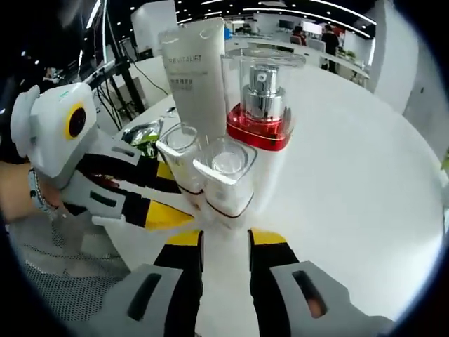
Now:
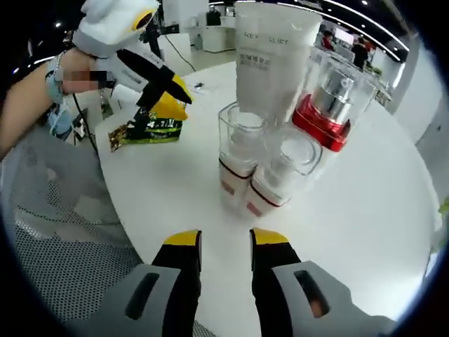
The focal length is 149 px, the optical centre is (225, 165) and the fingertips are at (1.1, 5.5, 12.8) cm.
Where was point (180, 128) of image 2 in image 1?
[156, 156]
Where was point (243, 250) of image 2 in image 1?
[232, 258]
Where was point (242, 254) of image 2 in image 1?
[232, 262]
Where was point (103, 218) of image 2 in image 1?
[106, 253]
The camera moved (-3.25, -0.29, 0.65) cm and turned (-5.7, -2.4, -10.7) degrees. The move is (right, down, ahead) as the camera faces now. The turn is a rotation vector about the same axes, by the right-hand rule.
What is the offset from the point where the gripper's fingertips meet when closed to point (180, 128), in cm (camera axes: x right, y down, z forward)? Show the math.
Match in image 1: (156, 156)
Lens distortion: too large to triangulate
Depth ≈ 24.2 cm
Right of the camera ≈ -7.8 cm
Down from the camera ≈ -6.5 cm
Offset = (right, down, depth) - fingertips = (-7.8, -6.5, 24.2) - (1.1, 5.5, 12.8) = (-8.9, -12.0, 11.4) cm
Between the fingers? no
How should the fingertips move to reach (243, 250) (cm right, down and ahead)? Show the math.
Match in image 1: (232, 258)
Lens distortion: too large to triangulate
Depth ≈ 14.4 cm
Right of the camera ≈ 1.9 cm
Down from the camera ≈ 9.3 cm
Offset = (right, down, depth) - fingertips = (1.9, 9.3, 14.4) - (1.1, 5.5, 12.8) = (0.8, 3.8, 1.6) cm
Between the fingers? no
